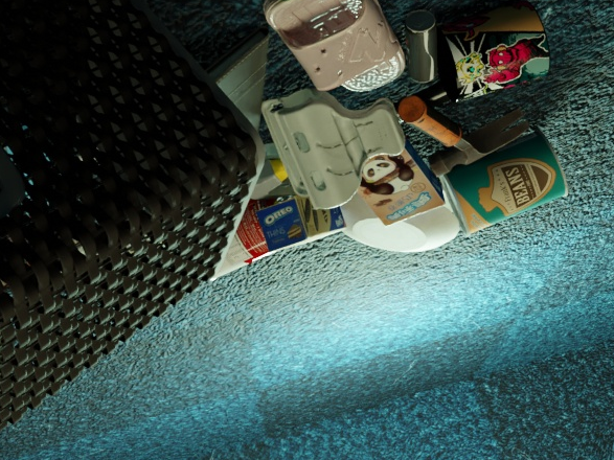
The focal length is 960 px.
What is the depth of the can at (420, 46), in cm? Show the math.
Opposite edges: (419, 9), (423, 83)
True size across the view ~ 7.7 cm
Size in the image = sqrt((423 - 419)**2 + (83 - 9)**2) = 74 px
Depth = focal length * true size / size in the image = 960 * 7.7 / 74 = 99.9 cm
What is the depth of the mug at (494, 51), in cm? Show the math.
Opposite edges: (440, 69), (547, 37)
True size across the view ~ 11.7 cm
Size in the image = sqrt((547 - 440)**2 + (69 - 37)**2) = 112 px
Depth = focal length * true size / size in the image = 960 * 11.7 / 112 = 100.3 cm
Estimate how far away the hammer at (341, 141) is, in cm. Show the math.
Opposite edges: (278, 158), (398, 114)
True size across the view ~ 14.8 cm
Size in the image = sqrt((398 - 278)**2 + (158 - 114)**2) = 128 px
Depth = focal length * true size / size in the image = 960 * 14.8 / 128 = 111.0 cm
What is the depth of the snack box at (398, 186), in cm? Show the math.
Opposite edges: (375, 214), (430, 170)
True size across the view ~ 8.9 cm
Size in the image = sqrt((430 - 375)**2 + (214 - 170)**2) = 70 px
Depth = focal length * true size / size in the image = 960 * 8.9 / 70 = 122.1 cm
